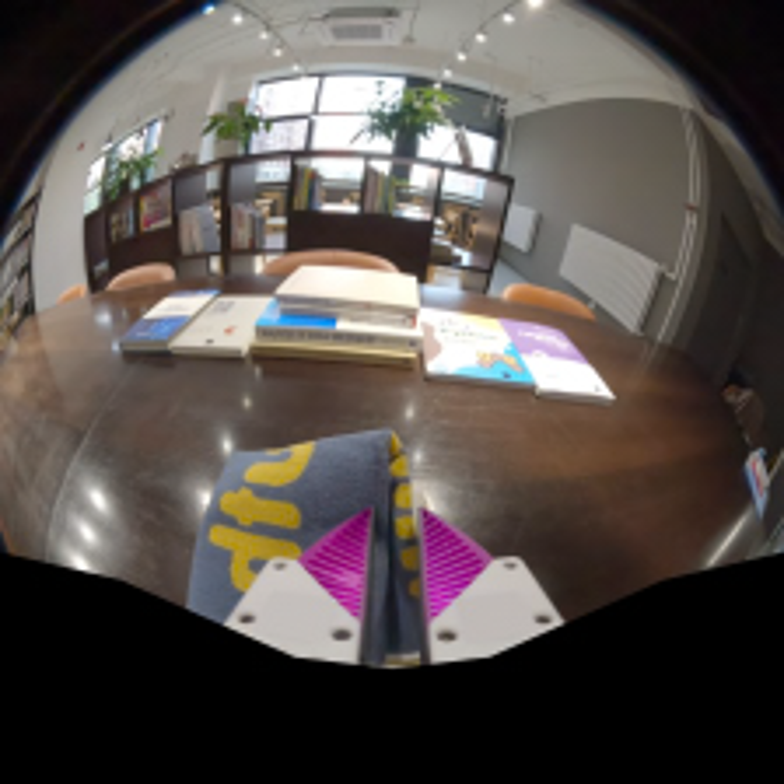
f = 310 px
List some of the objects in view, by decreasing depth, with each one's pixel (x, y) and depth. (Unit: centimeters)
dark wooden bookshelf: [264, 180], 419.9 cm
white radiator: [617, 278], 211.4 cm
orange chair: [551, 299], 87.7 cm
orange chair: [327, 257], 81.5 cm
book: [456, 348], 52.1 cm
book: [558, 369], 51.5 cm
book: [225, 327], 47.4 cm
book: [313, 288], 46.6 cm
book: [169, 320], 45.7 cm
book: [267, 348], 44.0 cm
book: [271, 327], 42.9 cm

